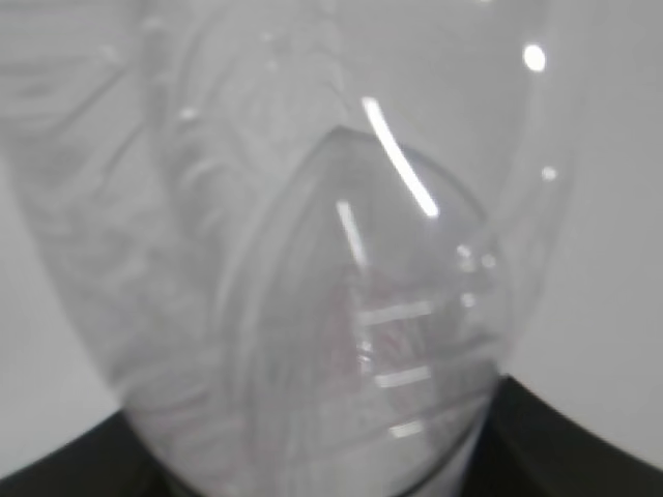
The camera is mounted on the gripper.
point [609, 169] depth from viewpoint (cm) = 34.4
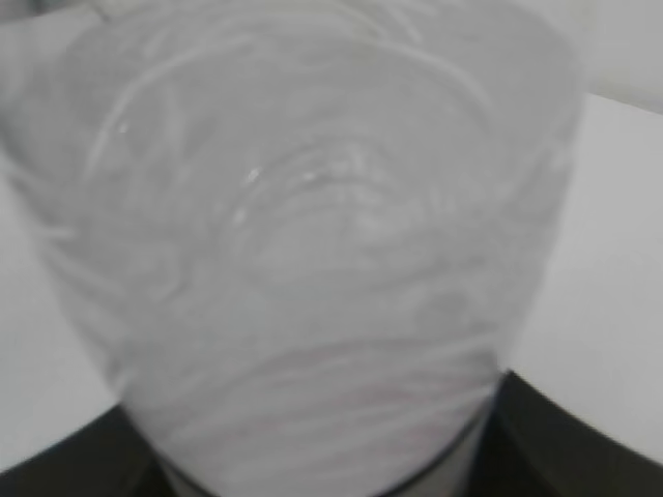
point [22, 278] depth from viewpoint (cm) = 26.8
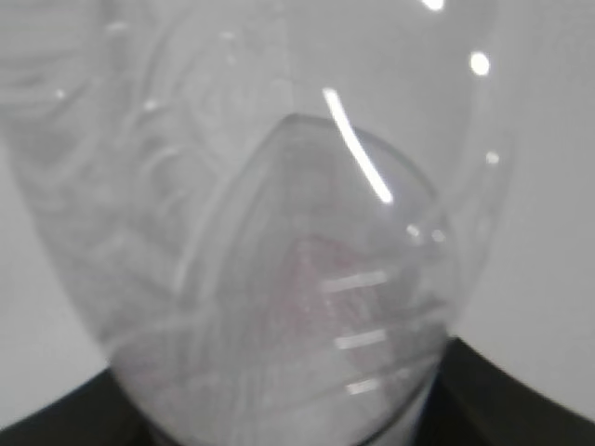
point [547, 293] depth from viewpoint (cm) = 31.1
